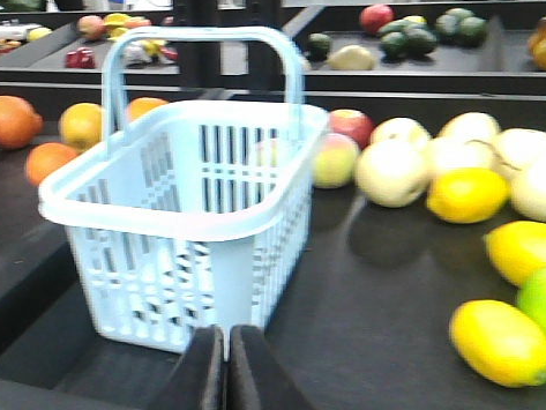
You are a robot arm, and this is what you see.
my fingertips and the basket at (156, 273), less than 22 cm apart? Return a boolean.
False

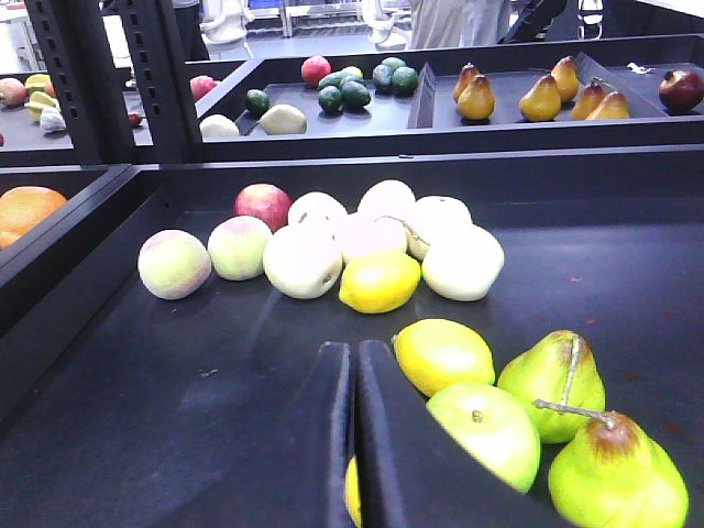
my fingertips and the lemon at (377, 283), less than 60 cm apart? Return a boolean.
True

